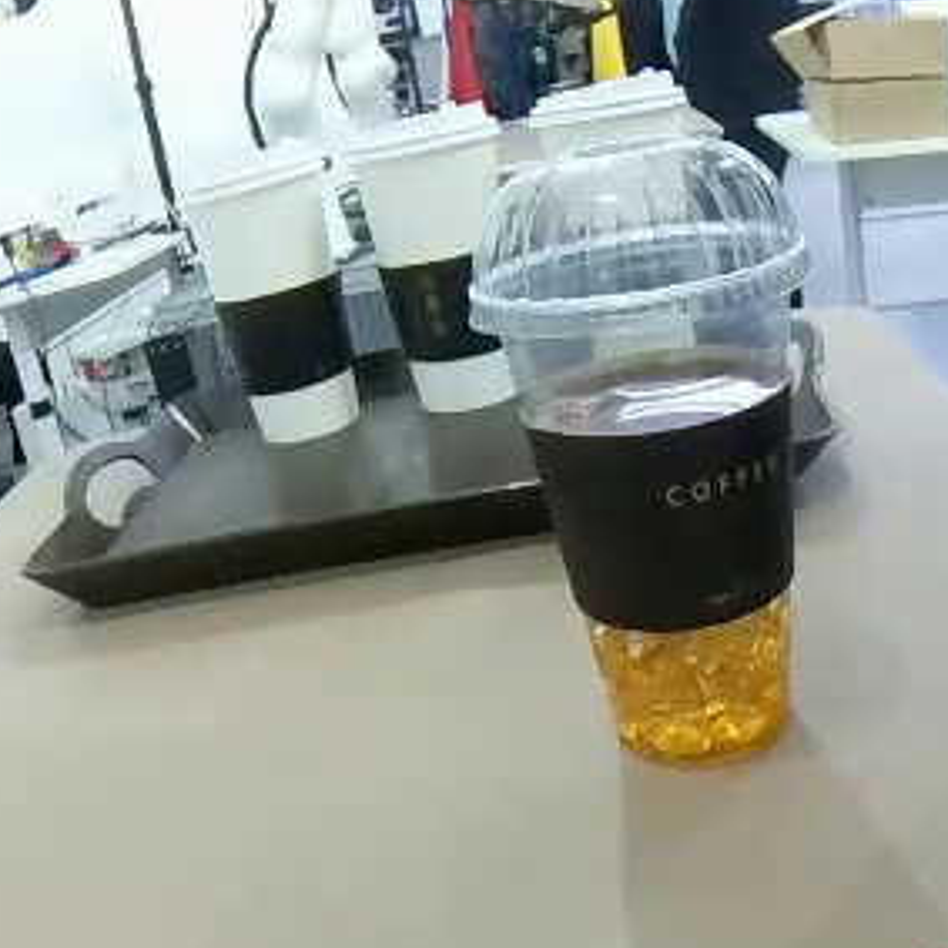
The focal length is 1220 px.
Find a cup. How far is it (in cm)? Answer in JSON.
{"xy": [259, 229], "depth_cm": 62.8}
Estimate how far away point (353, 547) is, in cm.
53.2
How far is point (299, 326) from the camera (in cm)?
66.2
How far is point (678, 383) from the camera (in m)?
0.296
